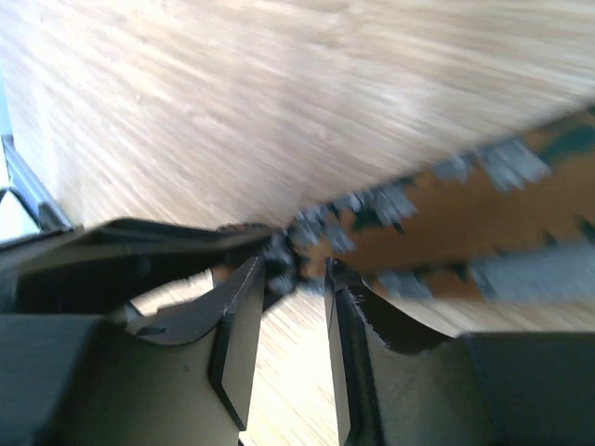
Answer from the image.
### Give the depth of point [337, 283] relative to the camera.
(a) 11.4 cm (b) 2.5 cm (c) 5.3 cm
(a) 11.4 cm

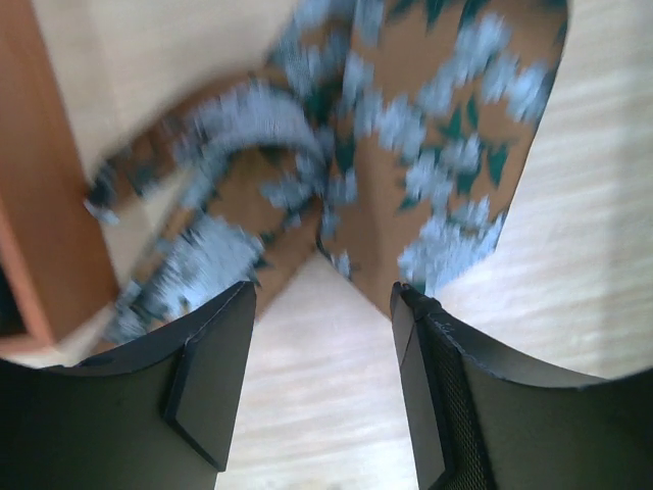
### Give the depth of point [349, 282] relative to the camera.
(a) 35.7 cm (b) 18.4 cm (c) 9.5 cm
(b) 18.4 cm

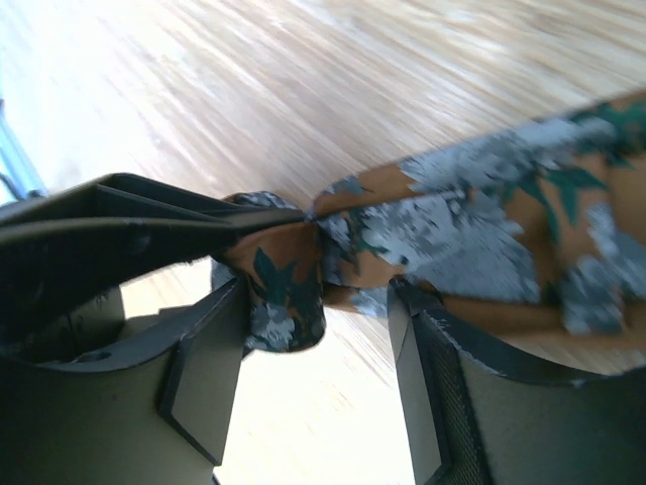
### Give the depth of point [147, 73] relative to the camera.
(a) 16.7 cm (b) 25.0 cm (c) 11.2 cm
(b) 25.0 cm

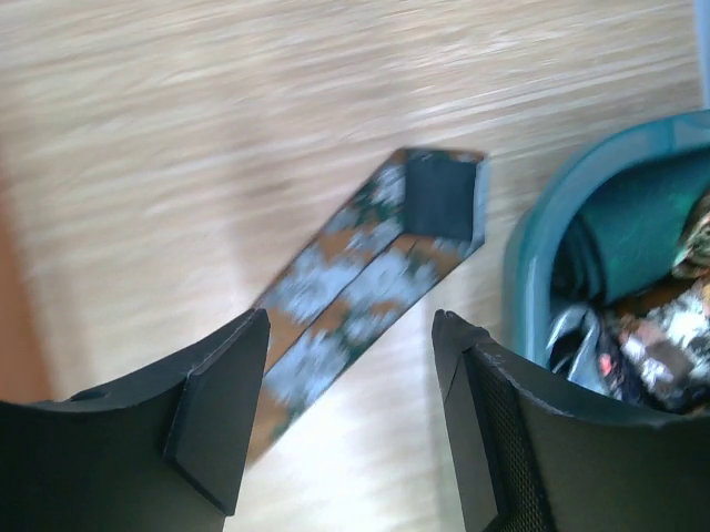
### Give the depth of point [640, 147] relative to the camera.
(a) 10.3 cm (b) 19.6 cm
(b) 19.6 cm

